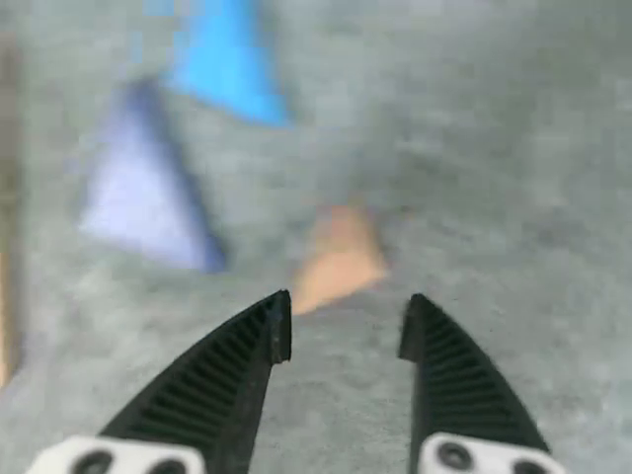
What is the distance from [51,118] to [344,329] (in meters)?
0.122

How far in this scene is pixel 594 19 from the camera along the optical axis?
13.2cm

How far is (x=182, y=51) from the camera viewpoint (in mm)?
134

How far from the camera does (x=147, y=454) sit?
72mm

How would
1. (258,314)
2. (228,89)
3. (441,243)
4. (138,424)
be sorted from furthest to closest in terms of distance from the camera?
(441,243) > (228,89) > (258,314) > (138,424)

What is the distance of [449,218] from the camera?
0.508 ft

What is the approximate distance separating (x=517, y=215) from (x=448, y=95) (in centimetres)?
4.9

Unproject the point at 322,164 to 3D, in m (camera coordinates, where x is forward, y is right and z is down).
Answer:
(0.148, -0.001, -0.024)

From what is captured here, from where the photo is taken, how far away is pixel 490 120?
5.62 inches

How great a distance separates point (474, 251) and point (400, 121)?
0.054m

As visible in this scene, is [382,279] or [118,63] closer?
[118,63]

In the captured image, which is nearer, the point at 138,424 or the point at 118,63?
the point at 138,424

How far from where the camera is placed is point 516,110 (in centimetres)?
14.2

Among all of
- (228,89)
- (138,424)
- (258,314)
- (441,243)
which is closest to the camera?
(138,424)

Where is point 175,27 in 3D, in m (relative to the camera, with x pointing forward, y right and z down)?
(0.132, -0.044, -0.062)

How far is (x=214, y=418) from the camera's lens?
84 mm

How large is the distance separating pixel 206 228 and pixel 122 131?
4.0 cm

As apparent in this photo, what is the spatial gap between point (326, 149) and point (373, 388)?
0.324 ft

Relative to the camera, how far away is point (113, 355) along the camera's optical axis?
0.174 metres

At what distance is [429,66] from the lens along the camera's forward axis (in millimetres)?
136

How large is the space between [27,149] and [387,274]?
128 millimetres

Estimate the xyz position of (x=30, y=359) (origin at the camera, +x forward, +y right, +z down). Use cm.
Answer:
(17.4, -11.6, 4.8)
